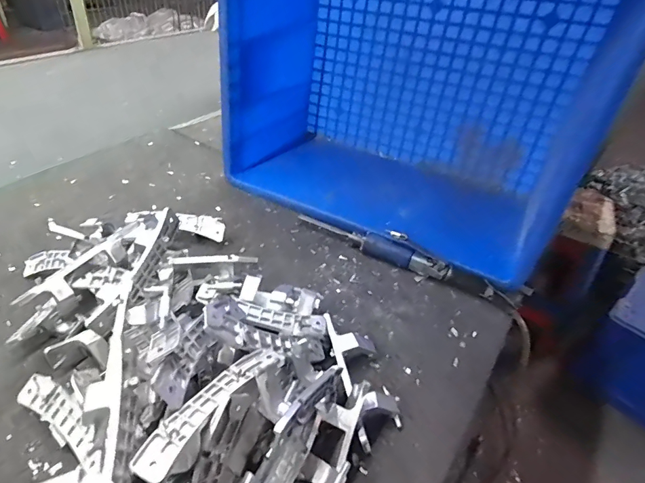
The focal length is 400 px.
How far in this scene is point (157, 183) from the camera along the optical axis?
0.735 meters

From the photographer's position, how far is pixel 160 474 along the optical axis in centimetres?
25.4

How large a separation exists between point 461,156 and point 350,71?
0.293 m

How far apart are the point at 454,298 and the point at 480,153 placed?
367 millimetres

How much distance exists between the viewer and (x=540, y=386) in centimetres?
147.6

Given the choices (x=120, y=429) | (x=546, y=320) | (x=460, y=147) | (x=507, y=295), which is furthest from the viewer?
(x=546, y=320)

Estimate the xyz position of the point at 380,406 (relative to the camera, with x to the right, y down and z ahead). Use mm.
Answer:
(58, 170, 429)

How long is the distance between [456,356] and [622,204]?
161.0cm

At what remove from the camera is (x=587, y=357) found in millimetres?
1392

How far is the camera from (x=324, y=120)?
93.1cm

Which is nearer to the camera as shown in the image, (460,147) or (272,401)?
(272,401)

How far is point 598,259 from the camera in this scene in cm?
142.7

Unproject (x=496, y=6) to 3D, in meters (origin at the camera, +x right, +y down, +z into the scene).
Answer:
(0.284, -0.390, 0.680)

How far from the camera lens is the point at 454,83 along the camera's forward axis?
0.776 metres

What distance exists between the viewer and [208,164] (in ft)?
2.623

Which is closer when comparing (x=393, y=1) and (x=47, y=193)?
(x=47, y=193)

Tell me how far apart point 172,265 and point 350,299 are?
24.7 cm

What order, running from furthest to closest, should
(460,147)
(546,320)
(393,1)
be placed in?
1. (546,320)
2. (460,147)
3. (393,1)

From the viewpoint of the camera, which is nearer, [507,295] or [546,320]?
[507,295]

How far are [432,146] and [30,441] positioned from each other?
810 millimetres

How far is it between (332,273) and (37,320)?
0.388m

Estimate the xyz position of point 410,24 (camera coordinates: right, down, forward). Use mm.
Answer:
(161, -406, 752)

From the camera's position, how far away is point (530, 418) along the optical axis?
146.2 centimetres
